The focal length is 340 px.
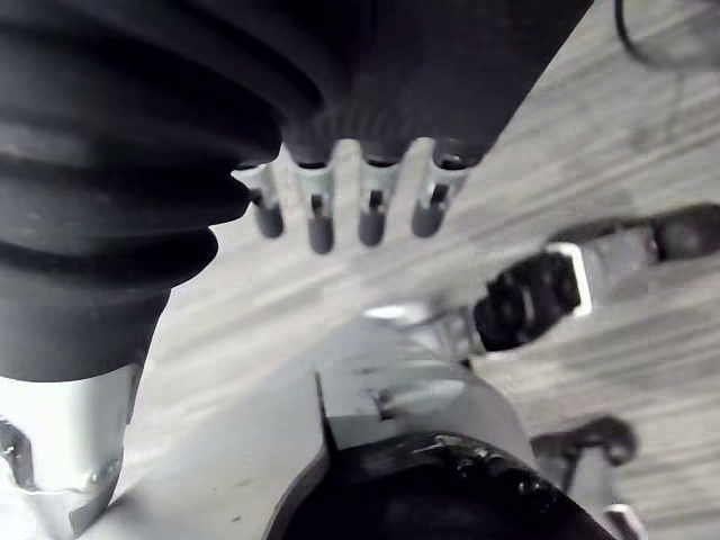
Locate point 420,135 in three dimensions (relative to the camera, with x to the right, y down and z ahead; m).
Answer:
(0.019, -0.041, 0.096)

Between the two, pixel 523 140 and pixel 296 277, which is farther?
pixel 296 277

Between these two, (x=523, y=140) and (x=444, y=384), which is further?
(x=523, y=140)

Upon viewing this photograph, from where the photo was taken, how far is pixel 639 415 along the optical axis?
40.2 centimetres

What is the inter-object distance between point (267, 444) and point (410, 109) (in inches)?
4.84

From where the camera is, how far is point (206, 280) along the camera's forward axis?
66.6 centimetres

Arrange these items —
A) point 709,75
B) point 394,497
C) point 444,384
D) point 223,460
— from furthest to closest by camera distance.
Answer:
1. point 709,75
2. point 444,384
3. point 223,460
4. point 394,497

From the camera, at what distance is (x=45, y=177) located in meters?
0.04

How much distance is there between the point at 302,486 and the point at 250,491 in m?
0.02

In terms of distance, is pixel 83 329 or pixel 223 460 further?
pixel 223 460

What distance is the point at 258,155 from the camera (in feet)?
0.20

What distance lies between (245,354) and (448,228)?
41.6cm

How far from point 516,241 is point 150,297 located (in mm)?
469

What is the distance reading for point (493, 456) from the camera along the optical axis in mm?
123

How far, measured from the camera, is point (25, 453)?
5.12 inches

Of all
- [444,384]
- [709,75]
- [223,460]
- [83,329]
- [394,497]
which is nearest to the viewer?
[83,329]

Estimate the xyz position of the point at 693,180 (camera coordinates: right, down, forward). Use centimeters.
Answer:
(39.4, -11.7, 38.9)

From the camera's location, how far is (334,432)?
0.13 m

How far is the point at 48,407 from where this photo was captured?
0.383ft

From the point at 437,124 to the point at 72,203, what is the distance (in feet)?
0.26

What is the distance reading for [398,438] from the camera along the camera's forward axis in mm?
129

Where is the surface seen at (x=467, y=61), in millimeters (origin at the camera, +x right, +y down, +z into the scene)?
(24, -45, 70)

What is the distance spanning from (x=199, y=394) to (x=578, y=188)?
712 millimetres
